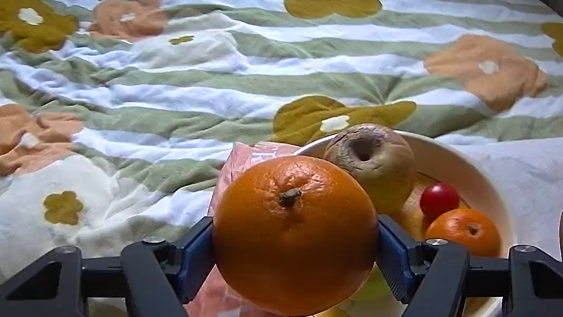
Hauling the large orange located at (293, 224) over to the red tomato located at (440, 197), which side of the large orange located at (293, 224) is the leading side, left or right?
Right

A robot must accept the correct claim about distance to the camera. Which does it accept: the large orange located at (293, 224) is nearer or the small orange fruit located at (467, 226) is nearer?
The large orange is nearer

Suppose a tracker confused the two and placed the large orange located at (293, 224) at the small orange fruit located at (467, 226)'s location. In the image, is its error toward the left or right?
Right

